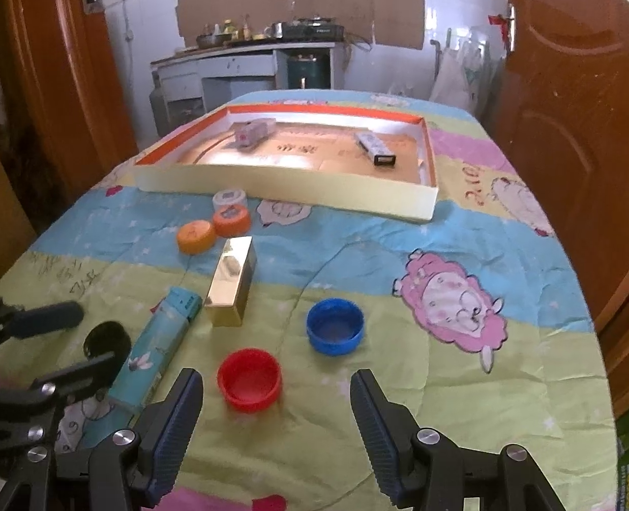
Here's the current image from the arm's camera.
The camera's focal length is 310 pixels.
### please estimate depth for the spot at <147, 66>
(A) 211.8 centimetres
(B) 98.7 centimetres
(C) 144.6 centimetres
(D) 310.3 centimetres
(A)

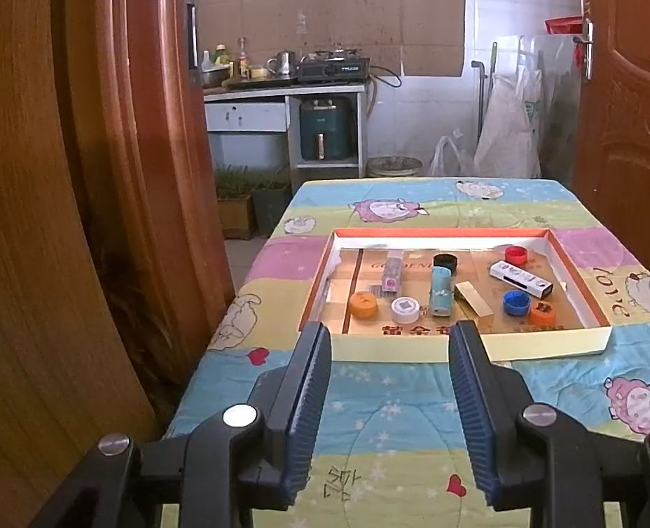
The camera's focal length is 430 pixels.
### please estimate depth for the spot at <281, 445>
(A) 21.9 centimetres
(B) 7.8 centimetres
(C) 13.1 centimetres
(B)

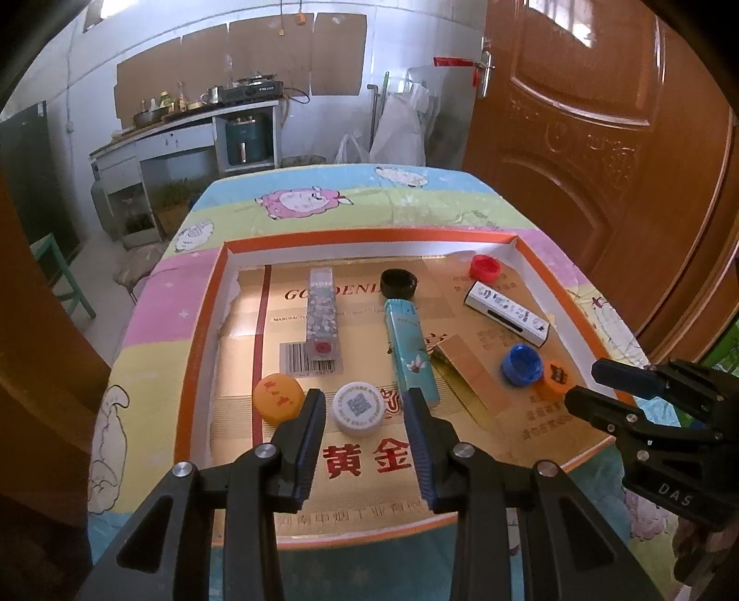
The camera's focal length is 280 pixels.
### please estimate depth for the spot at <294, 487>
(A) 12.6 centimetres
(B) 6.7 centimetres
(B)

